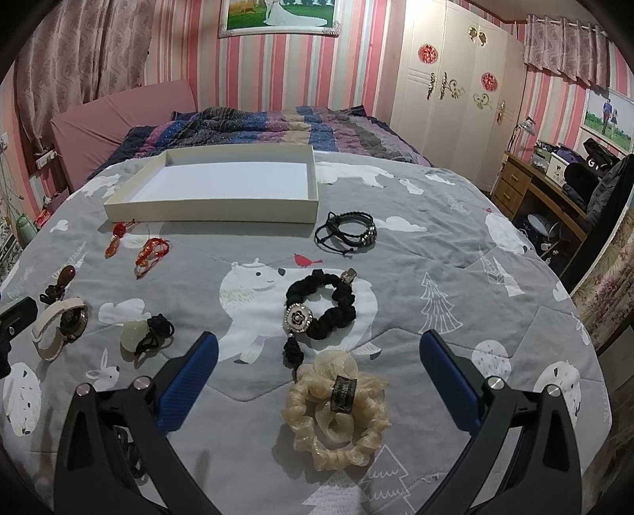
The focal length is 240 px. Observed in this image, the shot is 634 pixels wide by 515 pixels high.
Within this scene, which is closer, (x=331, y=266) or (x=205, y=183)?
(x=331, y=266)

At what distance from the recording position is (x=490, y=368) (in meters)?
0.171

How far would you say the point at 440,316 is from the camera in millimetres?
218

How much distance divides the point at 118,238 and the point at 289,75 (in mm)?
2786

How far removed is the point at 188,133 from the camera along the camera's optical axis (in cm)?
137.6

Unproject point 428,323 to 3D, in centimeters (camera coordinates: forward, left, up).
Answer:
(21.1, -10.6, -6.0)

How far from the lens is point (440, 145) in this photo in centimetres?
213.9

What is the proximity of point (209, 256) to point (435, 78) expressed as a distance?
2550 millimetres

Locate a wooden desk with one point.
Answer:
[543, 190]

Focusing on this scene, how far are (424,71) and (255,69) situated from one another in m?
1.797

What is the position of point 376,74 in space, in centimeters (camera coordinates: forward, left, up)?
(213.1, -66.8, 212.0)

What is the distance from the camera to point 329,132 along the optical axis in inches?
58.69

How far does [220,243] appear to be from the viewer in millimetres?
267

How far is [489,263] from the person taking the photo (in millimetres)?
289

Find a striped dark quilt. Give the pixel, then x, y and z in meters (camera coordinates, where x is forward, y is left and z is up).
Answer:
(269, 126), at (1.463, 0.326, 0.906)

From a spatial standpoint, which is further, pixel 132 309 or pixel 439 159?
pixel 439 159

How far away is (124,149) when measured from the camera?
3.725 ft

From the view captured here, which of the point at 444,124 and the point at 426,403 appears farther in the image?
the point at 444,124

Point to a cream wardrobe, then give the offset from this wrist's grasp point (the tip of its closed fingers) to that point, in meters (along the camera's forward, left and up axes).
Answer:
(455, 99), offset (1.632, -1.383, 1.652)

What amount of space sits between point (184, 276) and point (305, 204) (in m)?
0.162
